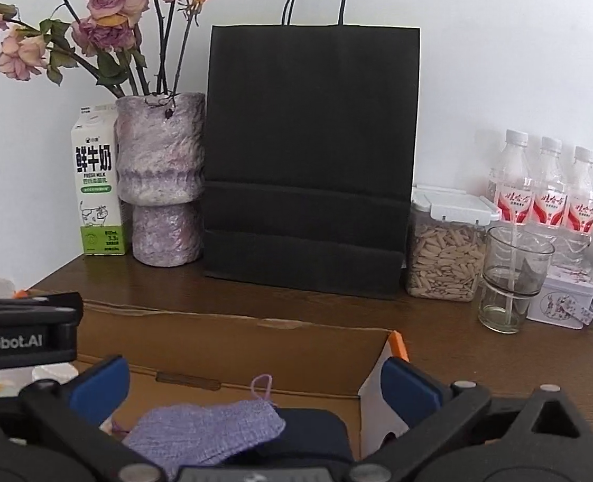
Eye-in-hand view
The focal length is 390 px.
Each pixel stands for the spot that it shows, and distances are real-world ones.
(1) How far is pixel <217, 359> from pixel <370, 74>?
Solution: Roughly 33.6cm
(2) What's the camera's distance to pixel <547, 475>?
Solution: Roughly 4.7cm
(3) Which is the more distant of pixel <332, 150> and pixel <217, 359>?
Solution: Pixel <332, 150>
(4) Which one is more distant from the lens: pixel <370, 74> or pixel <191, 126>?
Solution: Pixel <191, 126>
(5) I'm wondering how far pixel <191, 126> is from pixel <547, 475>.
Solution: Roughly 50.6cm
